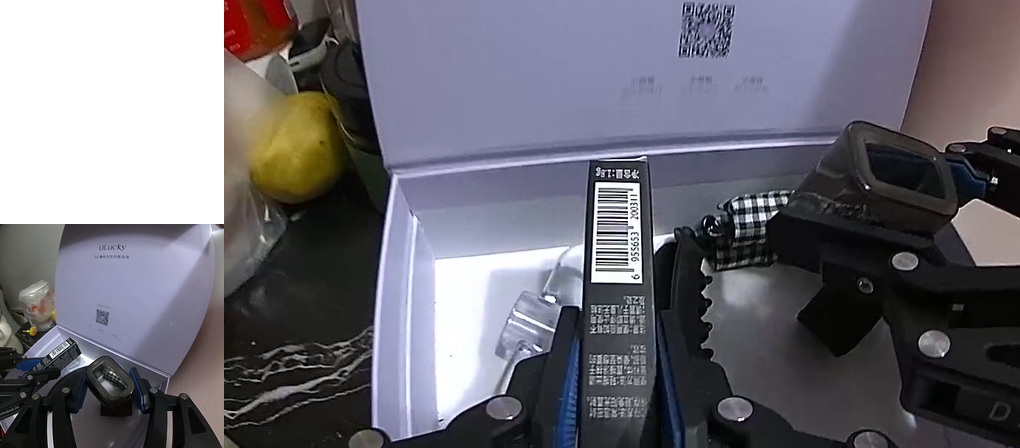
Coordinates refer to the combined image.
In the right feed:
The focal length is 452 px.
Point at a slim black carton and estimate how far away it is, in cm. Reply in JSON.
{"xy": [616, 334], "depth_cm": 10.4}
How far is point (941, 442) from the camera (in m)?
0.147
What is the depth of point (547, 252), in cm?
19.4
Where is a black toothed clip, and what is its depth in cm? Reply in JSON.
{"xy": [693, 296], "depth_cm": 16.3}
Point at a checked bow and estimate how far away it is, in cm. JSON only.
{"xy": [753, 223], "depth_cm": 17.9}
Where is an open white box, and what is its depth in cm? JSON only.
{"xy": [395, 296], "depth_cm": 12.8}
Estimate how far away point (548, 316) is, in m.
0.169
